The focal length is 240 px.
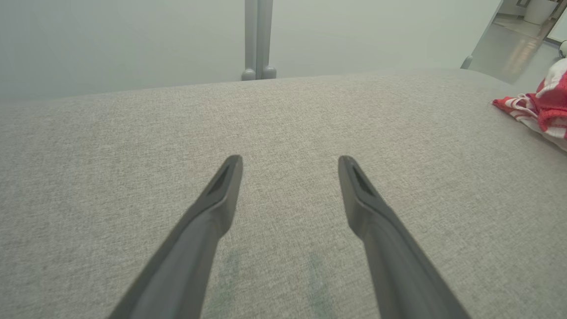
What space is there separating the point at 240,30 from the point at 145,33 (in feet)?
0.686

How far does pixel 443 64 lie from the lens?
871 mm

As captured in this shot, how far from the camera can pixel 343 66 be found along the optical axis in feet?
2.399

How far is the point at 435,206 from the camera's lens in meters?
0.182

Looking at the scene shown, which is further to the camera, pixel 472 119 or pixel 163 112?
pixel 472 119

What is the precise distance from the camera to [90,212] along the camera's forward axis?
0.145 m

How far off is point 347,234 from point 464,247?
0.081 metres

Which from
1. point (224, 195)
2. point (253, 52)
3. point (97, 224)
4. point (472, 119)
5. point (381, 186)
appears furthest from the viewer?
point (253, 52)

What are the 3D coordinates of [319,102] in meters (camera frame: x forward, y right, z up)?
(0.273, 0.041, 0.066)

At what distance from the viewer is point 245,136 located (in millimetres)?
214

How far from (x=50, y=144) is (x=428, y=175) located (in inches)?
12.23

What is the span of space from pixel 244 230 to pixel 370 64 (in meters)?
0.765

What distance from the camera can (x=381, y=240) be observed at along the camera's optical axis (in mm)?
74

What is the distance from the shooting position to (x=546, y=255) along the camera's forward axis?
0.533ft

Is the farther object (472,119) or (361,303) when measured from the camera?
(472,119)

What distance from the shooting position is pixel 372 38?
0.697 metres

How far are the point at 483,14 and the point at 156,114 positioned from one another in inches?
42.38

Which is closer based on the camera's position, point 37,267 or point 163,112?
point 37,267

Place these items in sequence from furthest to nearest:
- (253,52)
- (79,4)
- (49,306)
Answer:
1. (253,52)
2. (79,4)
3. (49,306)

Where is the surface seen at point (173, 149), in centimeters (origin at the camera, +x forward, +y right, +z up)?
(19.2, -8.8, 0.8)

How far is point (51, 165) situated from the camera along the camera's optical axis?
0.167 m

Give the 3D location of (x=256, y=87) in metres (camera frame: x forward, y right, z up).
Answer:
(0.285, -0.032, 0.086)

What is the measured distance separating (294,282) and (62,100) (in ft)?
0.897
